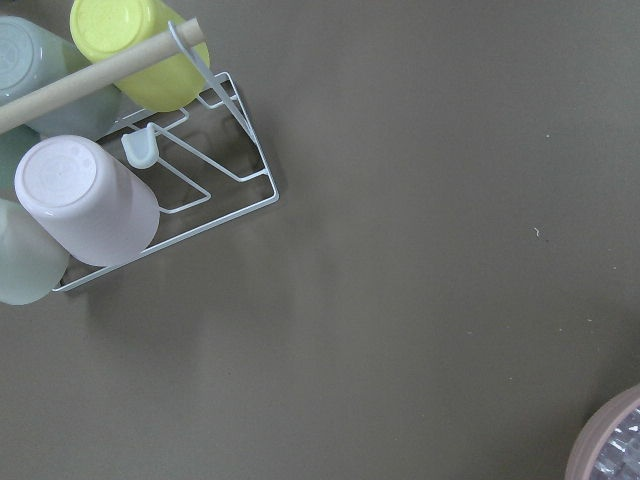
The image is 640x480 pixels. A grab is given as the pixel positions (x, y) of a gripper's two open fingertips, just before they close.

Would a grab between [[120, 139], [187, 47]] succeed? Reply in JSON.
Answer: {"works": false, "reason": "misses"}

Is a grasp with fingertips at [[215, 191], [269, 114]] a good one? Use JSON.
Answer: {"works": false, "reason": "finger_hits_object"}

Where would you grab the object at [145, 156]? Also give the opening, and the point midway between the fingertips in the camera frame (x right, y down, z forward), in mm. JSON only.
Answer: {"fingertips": [[143, 202], [196, 119]], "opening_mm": 64, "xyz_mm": [-98, -54, 304]}

